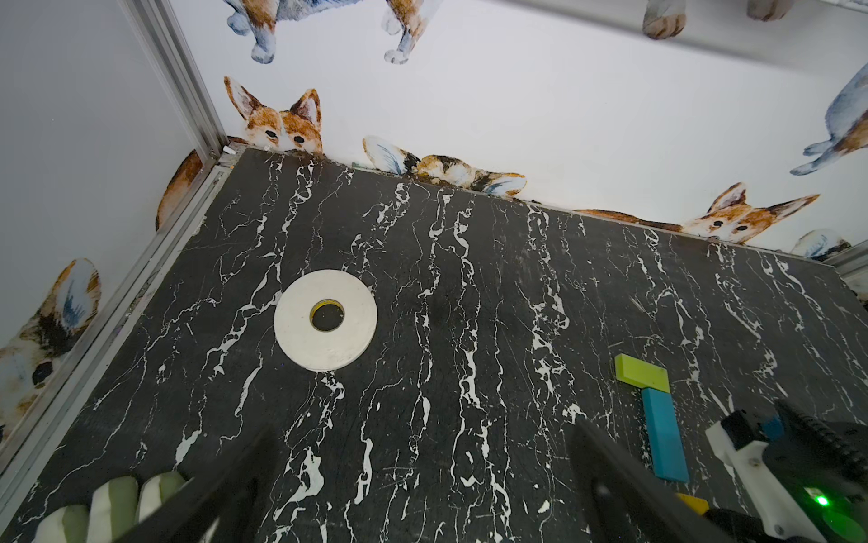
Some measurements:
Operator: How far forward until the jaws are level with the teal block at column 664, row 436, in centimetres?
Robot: 16cm
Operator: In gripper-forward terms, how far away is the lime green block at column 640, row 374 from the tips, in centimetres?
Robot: 22cm
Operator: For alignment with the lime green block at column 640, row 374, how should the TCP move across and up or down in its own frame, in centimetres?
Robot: right: 27cm / down: 20cm
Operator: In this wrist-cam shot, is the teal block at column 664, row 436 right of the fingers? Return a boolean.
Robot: true
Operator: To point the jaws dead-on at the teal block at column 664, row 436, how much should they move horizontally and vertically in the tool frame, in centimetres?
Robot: right: 27cm / down: 23cm
